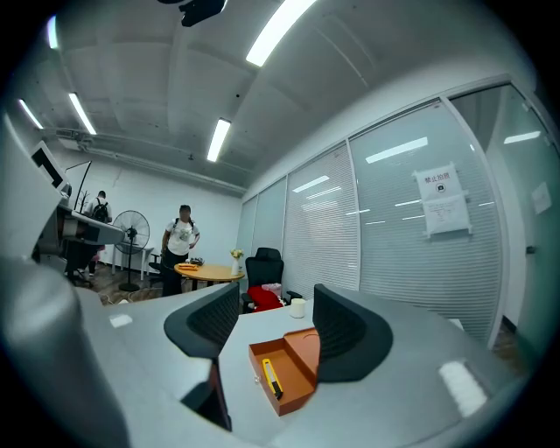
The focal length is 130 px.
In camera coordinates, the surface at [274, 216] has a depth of 218.9 cm.
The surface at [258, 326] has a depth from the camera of 51.6 cm.
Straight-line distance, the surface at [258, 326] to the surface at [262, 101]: 292.3 cm.
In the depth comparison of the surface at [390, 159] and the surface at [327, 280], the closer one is the surface at [390, 159].
